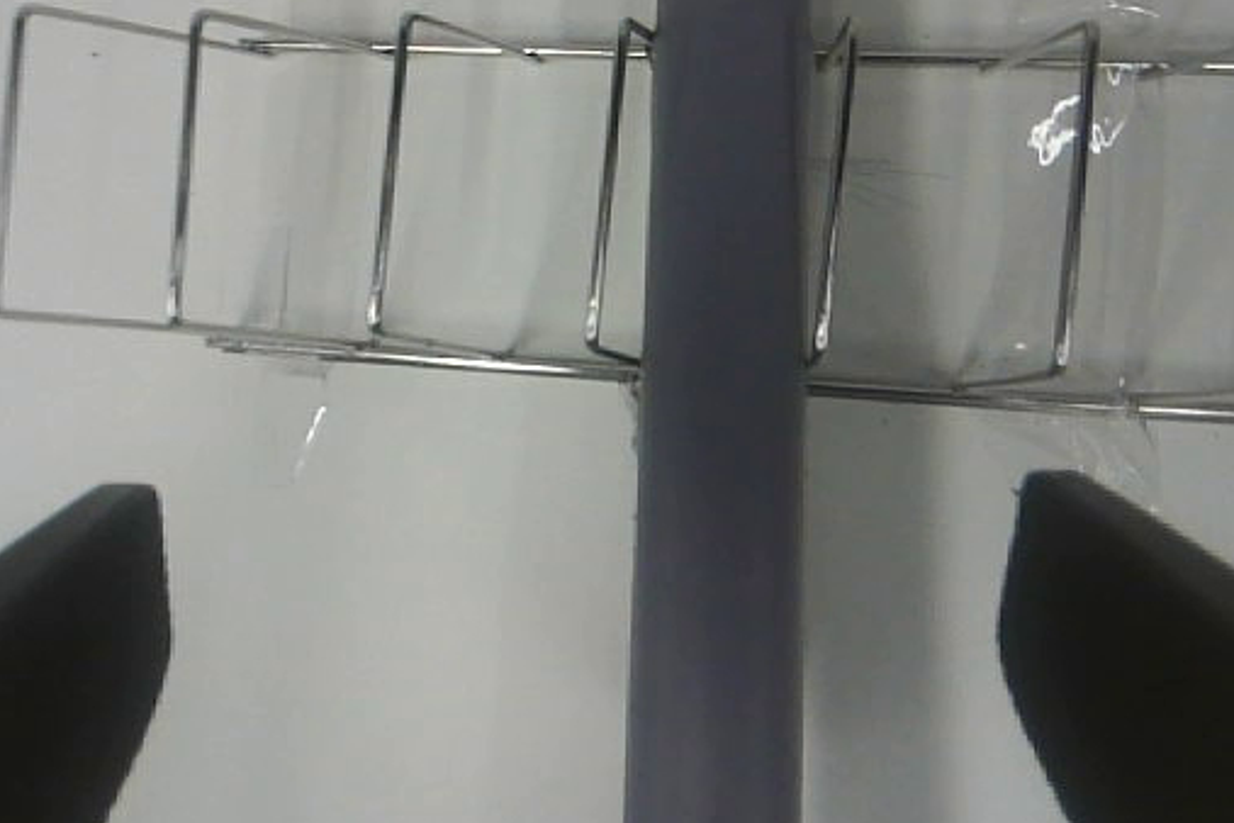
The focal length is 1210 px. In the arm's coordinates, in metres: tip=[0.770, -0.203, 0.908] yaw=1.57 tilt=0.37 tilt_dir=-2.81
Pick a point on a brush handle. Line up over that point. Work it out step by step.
Brush handle: pixel (721, 315)
Spot straight below the gripper: (654, 359)
Offset right in the picture ≈ 0.015 m
Offset up in the picture ≈ 0.017 m
Picture right, in the arm's axes = (cos(yaw), sin(yaw)) = (cos(1.57), sin(1.57)) = (0.001, 1.000)
Picture up, in the arm's axes = (-sin(yaw), cos(yaw)) = (-1.000, 0.001)
Move = offset right × picture right + offset up × picture up = 0.015 × (0.001, 1.000) + 0.017 × (-1.000, 0.001) = (-0.017, 0.015) m
New position = tip + move = (0.770, -0.203) + (-0.017, 0.015) = (0.753, -0.188) m
Distance to move = √((-0.017)² + 0.015²) = 0.023 m
Lined up before moving (within 0.02 m)? 0.023 ≥ 0.02, so no
